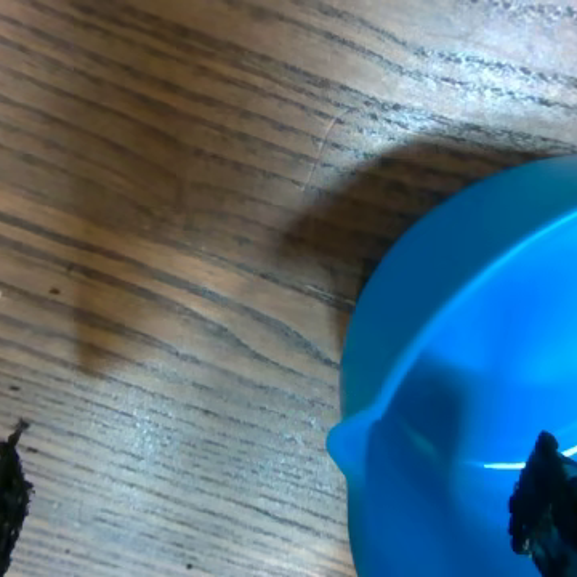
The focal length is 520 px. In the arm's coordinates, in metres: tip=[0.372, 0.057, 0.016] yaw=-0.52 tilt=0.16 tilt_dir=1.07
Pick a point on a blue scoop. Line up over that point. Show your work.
Blue scoop: pixel (572, 313)
Spot straight below the gripper: (276, 410)
Offset right in the image ~ 0.060 m
Offset up in the image ~ 0.024 m
Image right, in the arm's axes = (cos(yaw), sin(yaw)) = (cos(-0.52), sin(-0.52)) = (0.868, -0.497)
Image up, in the arm's axes = (-sin(yaw), cos(yaw)) = (0.497, 0.868)
Move = offset right * image right + offset up * image up = 0.060 * (0.868, -0.497) + 0.024 * (0.497, 0.868) = (0.064, -0.009) m
Goal = tip + move = (0.372, 0.057) + (0.064, -0.009) = (0.436, 0.048) m
Length of the move = sqrt(0.064**2 + (-0.009)**2) = 0.065 m
Lined up to begin with (within 0.02 m)? 0.065 >= 0.02, so no
